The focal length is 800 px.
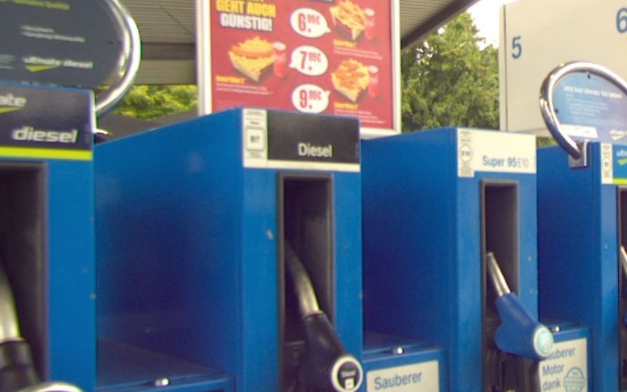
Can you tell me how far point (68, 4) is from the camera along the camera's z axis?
114 centimetres

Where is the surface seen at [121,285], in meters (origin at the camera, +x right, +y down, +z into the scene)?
(-0.54, 0.25, 2.44)

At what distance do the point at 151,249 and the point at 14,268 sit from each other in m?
0.93

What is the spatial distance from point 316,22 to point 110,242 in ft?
3.63

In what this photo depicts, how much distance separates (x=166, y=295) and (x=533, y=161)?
1.26 meters

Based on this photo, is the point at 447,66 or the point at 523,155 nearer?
the point at 523,155

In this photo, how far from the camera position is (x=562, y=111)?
185cm

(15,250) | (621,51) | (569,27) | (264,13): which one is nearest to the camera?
(264,13)

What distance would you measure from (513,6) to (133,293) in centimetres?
134

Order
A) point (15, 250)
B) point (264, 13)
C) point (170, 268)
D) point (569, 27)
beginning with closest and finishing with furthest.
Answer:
point (264, 13)
point (15, 250)
point (569, 27)
point (170, 268)

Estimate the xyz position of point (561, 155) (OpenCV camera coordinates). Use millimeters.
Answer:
(521, -84, 1628)

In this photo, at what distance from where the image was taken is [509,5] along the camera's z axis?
2226mm

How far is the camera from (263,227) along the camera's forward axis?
1.86 meters

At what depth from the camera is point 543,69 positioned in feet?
6.53

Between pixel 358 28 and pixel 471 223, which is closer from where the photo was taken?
pixel 358 28

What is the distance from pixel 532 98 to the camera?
153 centimetres

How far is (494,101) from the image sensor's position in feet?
5.04

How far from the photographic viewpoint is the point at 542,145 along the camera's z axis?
66.6 inches

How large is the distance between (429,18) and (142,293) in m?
1.28

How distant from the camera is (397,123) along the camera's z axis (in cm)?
168

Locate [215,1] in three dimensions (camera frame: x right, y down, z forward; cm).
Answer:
(-17, -34, 152)

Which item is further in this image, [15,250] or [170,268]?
[170,268]

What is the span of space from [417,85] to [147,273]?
1090mm
